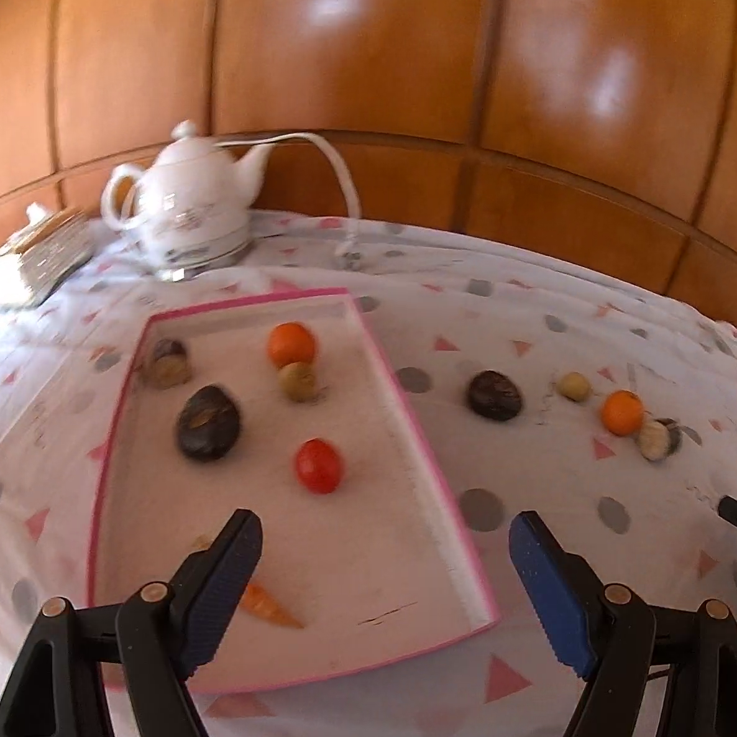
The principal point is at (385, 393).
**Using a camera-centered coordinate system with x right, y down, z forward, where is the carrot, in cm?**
[-5.9, 8.9, 15.5]

